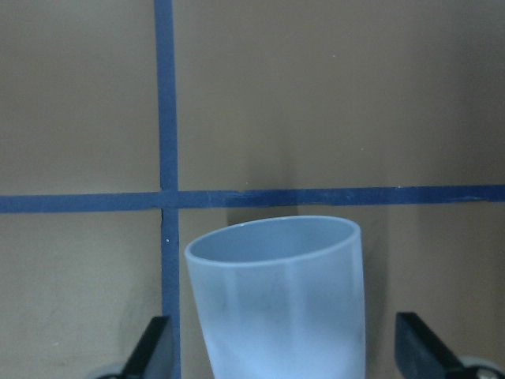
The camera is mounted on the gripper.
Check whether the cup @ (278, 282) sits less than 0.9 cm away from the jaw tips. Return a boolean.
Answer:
False
